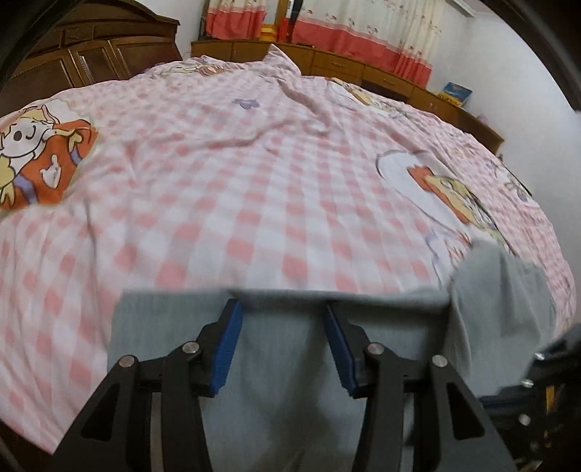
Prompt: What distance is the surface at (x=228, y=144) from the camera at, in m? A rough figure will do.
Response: about 0.28 metres

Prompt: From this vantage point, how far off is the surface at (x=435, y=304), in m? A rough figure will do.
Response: about 0.12 metres

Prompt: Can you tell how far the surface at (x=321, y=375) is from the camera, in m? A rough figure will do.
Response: about 0.11 metres

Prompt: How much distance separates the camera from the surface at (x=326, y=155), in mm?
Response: about 312 millimetres

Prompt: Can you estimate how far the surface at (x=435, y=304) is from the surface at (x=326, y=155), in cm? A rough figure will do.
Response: about 26 centimetres

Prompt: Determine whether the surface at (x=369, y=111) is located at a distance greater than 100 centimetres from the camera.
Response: nope

